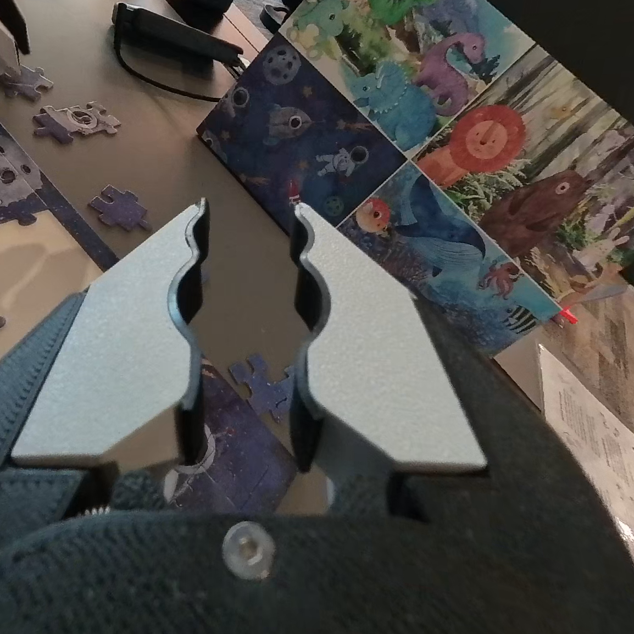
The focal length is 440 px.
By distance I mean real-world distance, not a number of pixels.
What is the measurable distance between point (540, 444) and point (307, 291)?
2.06 inches

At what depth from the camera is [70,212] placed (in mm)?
239

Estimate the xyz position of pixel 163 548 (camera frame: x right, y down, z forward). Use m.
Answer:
(-0.018, 0.025, 0.053)

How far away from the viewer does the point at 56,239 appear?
0.739 ft

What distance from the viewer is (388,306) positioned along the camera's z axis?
0.10m

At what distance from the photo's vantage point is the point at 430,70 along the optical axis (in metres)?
0.32

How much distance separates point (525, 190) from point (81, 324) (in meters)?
0.33

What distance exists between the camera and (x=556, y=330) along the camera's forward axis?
2782mm

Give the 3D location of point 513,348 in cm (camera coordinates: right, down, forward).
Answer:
(20.3, 2.3, 52.8)

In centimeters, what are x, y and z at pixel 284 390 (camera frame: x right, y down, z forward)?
(-2.4, 4.0, 28.2)

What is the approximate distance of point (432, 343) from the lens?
0.290 feet

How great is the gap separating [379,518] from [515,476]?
0.02 m

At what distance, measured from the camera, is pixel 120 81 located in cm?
33.5

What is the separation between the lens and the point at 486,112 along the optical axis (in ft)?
1.04

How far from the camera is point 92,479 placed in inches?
2.47
